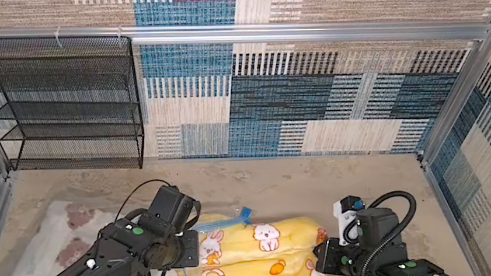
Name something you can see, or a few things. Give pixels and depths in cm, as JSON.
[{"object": "black wire shelf rack", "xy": [59, 104], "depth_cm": 113.2}]
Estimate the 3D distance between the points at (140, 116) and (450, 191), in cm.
83.4
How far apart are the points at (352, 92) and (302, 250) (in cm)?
46.5
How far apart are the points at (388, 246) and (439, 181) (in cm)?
65.6
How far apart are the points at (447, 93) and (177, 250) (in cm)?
83.7
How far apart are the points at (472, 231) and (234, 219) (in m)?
0.604
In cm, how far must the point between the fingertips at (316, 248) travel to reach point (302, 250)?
3.0
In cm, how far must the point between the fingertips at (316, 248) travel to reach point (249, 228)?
14.3
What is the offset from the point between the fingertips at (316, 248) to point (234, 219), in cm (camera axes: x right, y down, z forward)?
-16.3, -5.8, 4.3
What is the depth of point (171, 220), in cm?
67.7
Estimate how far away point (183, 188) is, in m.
1.167
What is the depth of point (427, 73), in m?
1.067
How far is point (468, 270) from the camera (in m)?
1.015
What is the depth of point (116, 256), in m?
0.573
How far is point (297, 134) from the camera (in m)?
1.219
